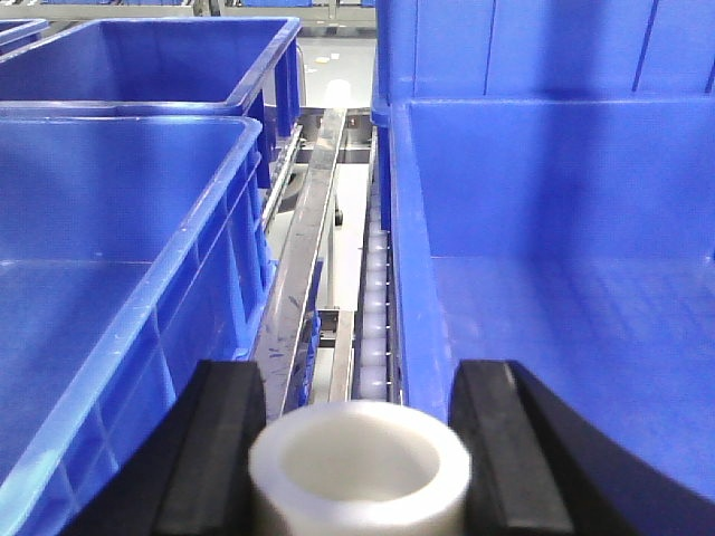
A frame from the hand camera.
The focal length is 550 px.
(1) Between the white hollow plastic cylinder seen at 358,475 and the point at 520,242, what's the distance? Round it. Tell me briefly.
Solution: Just about 19 in.
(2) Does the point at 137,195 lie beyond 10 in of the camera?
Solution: yes
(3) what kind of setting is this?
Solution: Industrial bin-handling area
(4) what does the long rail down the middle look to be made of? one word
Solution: Metal
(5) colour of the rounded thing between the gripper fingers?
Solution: White
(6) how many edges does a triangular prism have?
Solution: A triangular prism has nine edges.
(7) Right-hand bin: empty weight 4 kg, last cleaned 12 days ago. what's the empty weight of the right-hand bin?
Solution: 4 kg
